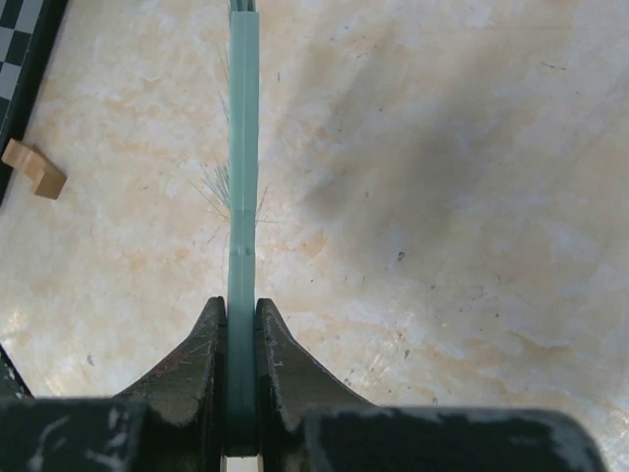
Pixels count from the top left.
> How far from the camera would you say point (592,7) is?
roughly 26.3 cm
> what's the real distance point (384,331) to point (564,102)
roughly 15.6 cm
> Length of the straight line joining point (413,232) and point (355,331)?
roughly 6.9 cm
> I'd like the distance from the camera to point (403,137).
roughly 29.6 cm
